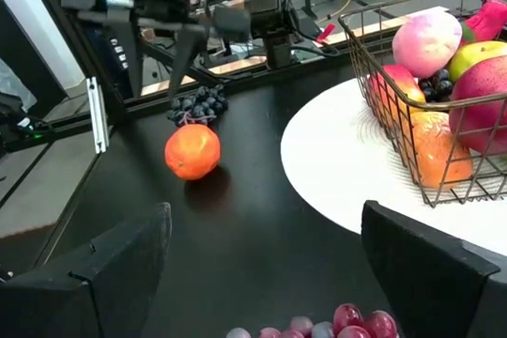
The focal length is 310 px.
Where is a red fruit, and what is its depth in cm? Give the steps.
Location: (348, 314)
Edges: (333, 321), (360, 312)
Apparent size = sqrt((360 - 333)^2 + (321 - 312)^2) = 28 px
Actual size: about 1.8 cm
Depth = focal length * actual size / apparent size = 310 * 1.8 / 28 = 19.9 cm
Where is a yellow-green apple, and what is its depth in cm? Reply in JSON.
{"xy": [475, 52], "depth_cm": 35.9}
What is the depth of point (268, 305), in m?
0.253
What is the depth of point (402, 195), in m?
0.302
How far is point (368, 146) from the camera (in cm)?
37.3
